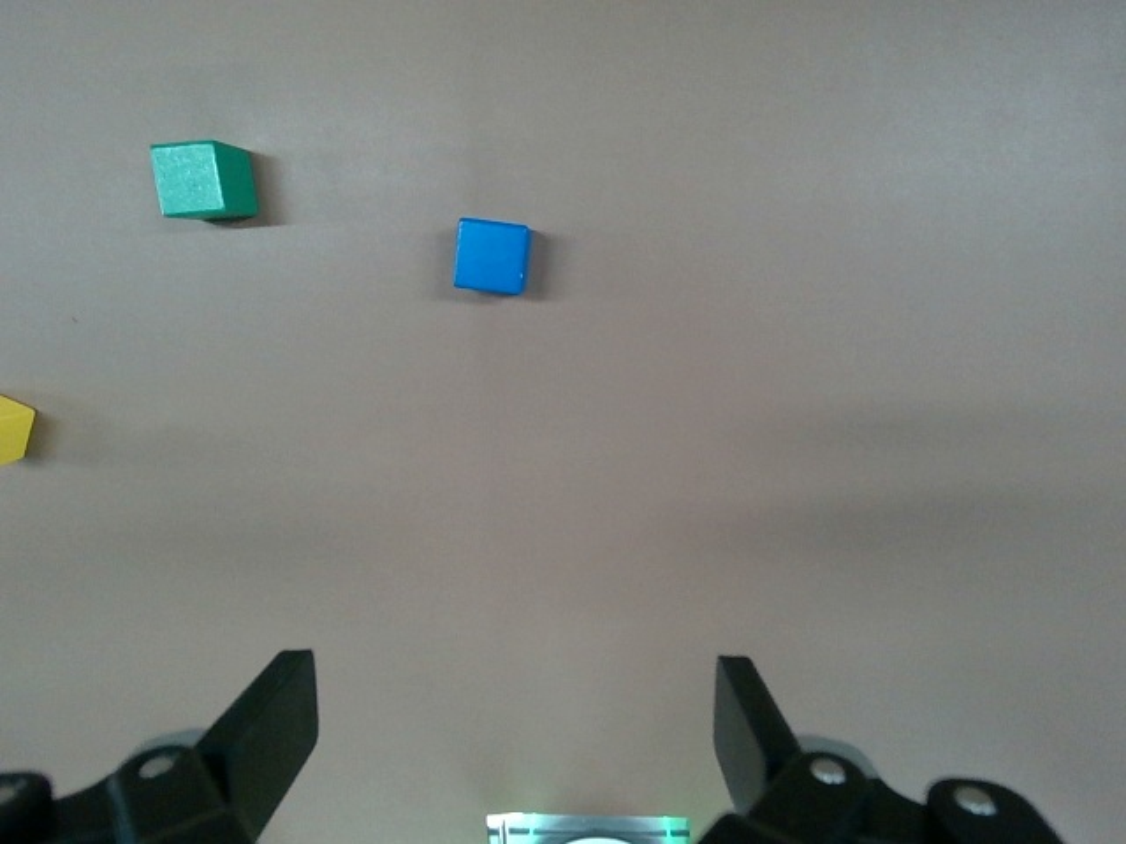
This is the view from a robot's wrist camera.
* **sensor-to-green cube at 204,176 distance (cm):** 48.7
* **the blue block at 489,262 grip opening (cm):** 5.4
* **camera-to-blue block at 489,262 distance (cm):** 49.6
